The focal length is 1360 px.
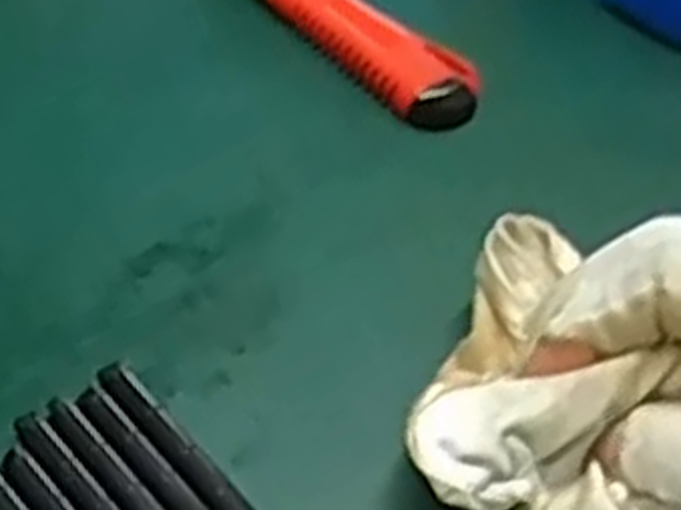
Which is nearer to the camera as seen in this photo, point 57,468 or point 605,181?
point 57,468

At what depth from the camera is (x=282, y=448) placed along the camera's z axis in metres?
0.323

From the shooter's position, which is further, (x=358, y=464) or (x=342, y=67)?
(x=342, y=67)

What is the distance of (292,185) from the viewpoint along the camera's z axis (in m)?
0.378

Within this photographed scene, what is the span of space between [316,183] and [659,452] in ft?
0.434

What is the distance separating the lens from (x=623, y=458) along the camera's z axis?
0.963 ft

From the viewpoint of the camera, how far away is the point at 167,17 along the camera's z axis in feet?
1.395

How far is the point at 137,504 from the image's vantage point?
0.990 ft

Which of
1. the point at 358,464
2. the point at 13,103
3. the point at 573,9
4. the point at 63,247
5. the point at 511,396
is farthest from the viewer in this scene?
the point at 573,9

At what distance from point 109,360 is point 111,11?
140 mm

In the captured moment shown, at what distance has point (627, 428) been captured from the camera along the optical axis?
0.964 ft

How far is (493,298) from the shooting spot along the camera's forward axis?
13.20 inches

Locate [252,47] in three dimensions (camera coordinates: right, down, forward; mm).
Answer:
(-27, -63, 417)

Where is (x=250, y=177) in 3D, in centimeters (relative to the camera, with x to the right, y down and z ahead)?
(-2.5, -2.2, 37.9)

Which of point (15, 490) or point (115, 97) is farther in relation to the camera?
point (115, 97)

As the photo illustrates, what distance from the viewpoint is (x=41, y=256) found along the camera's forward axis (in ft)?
1.175

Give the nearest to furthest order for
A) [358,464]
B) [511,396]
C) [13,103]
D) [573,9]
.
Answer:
[511,396] < [358,464] < [13,103] < [573,9]

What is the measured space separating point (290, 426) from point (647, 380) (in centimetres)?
8.6

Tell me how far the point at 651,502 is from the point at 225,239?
13.3 centimetres

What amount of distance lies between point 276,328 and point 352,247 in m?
0.034

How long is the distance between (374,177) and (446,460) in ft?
0.398

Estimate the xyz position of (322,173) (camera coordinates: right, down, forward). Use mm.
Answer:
(-5, -23, 382)

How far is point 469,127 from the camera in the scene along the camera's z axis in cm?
40.3
